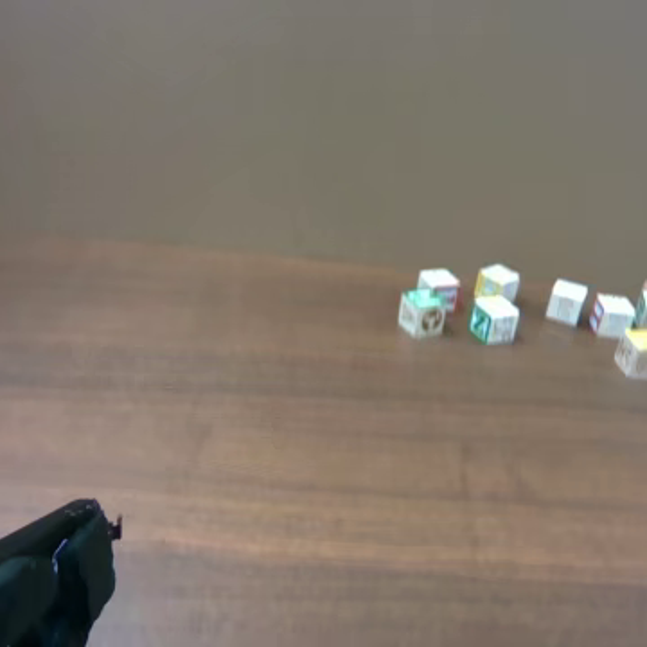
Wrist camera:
How far sideways must you move the gripper to be aligned with the pale cube near (421, 304)? (in meters) Format: JSON Use signs: + is right. Answer: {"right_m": 0.021}
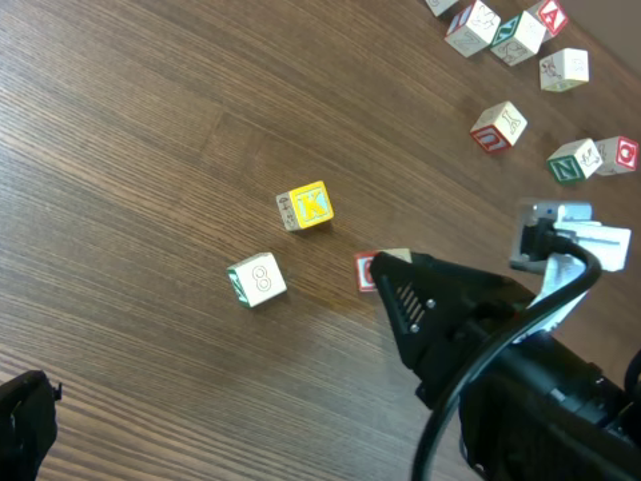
How far sideways must you move the gripper to be aligned with the pale cube near (255, 274)? (in meters) Format: JSON Use signs: + is right. Answer: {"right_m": -0.007}
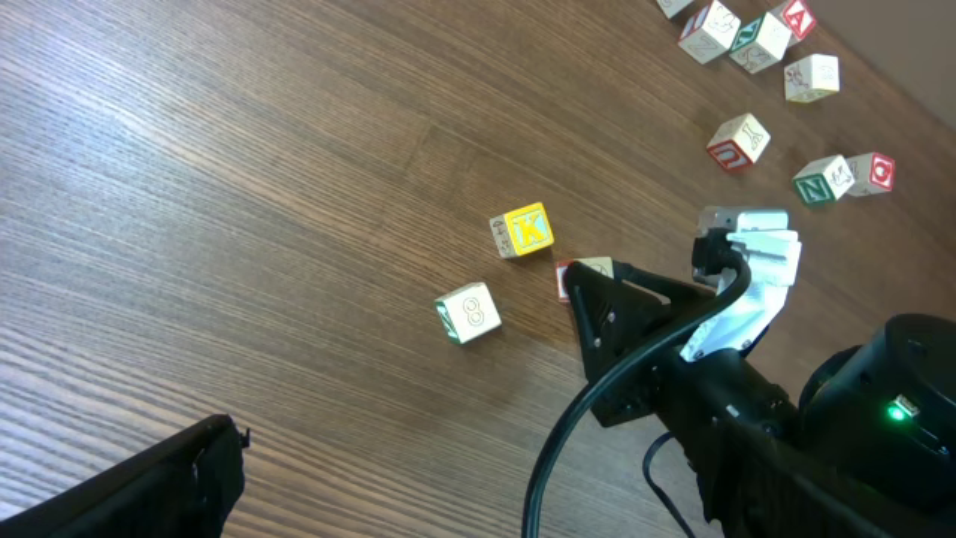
How far sideways must you move the gripper to be aligned with the yellow cube near (523, 233)? (in meters) Format: JSON Use signs: + is right. Answer: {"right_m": 0.030}
